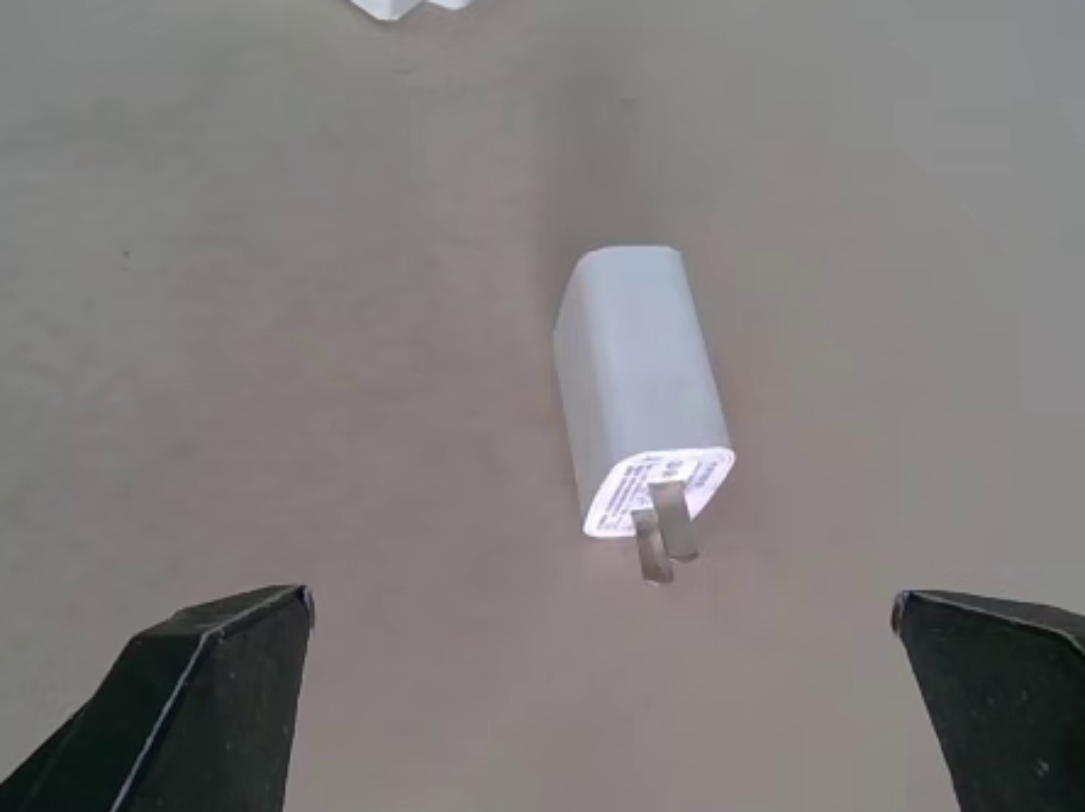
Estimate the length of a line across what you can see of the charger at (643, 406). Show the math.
True size ≈ 6.9 cm
Endpoints: (617, 248), (672, 575)
Size in pixels = √((672 - 617)² + (575 - 248)²) = 332 px
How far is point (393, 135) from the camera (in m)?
0.243
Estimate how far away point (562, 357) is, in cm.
21.5
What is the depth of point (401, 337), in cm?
22.1
